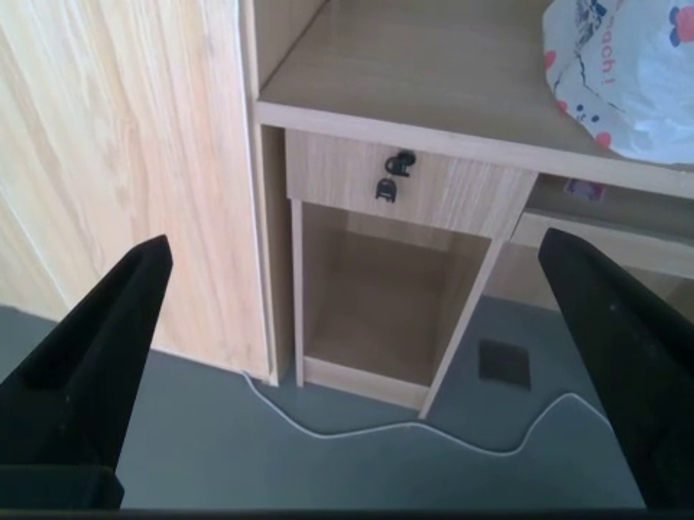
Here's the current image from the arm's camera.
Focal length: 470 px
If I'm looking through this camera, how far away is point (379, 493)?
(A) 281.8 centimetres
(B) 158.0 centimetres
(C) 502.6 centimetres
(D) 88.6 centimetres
(D) 88.6 centimetres
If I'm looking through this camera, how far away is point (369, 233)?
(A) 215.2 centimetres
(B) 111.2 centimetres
(B) 111.2 centimetres
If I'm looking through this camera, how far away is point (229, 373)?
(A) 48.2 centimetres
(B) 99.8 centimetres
(B) 99.8 centimetres
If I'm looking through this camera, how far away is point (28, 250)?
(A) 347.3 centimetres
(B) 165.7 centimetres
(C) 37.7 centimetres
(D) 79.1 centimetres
(D) 79.1 centimetres
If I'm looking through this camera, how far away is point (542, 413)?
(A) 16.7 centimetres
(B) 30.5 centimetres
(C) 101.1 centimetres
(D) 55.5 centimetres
(C) 101.1 centimetres
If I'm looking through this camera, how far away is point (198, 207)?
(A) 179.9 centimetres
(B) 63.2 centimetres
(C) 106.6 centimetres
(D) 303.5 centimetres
(B) 63.2 centimetres
